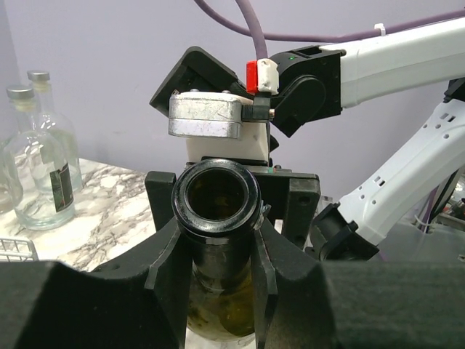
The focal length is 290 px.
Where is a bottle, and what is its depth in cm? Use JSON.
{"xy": [51, 121], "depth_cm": 53.4}
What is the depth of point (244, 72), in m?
0.614
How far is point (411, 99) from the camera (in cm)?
58.0
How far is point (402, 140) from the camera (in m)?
0.620
